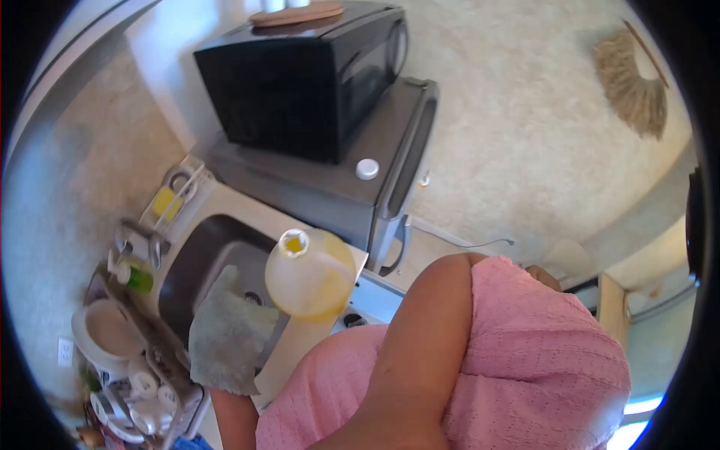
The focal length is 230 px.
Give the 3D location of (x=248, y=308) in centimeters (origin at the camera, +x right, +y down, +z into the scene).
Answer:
(-16.2, 12.7, 31.5)

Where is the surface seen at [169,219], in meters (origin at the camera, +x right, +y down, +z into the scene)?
(-0.496, -0.015, 0.478)

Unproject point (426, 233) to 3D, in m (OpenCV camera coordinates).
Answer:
(0.485, 0.055, 1.489)

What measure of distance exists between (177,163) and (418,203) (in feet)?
4.195

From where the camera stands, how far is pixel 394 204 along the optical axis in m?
0.430

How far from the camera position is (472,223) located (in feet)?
4.143

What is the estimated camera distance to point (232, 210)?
1.837 feet

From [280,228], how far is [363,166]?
27.5 centimetres

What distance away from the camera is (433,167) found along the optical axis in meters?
1.083

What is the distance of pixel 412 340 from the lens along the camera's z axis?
0.495ft

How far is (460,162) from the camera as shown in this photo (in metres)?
0.968

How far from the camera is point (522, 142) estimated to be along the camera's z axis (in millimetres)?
688

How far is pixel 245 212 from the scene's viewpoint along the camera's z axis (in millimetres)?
559

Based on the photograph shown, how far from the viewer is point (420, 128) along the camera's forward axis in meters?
0.529
